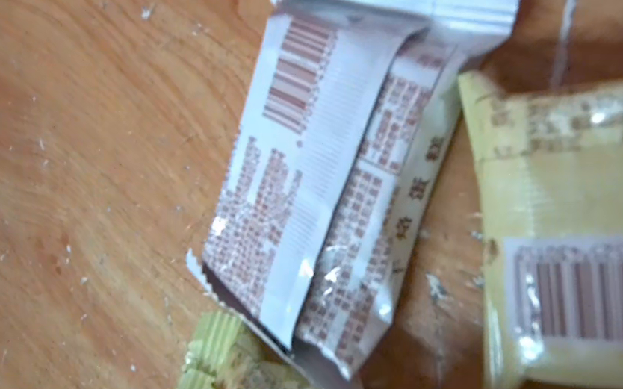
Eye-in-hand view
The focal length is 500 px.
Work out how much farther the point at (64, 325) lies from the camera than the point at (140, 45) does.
How much farther the point at (64, 325) is than the point at (140, 45) from the camera: 2.7cm.
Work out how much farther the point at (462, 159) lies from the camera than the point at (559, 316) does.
How much farther the point at (462, 159) is than the point at (559, 316) from the camera: 2.9cm.
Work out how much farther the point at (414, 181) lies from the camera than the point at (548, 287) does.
How much farther the point at (414, 181) is than the point at (548, 287) from the camera: 2.4cm.
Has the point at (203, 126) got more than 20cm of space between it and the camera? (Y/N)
N
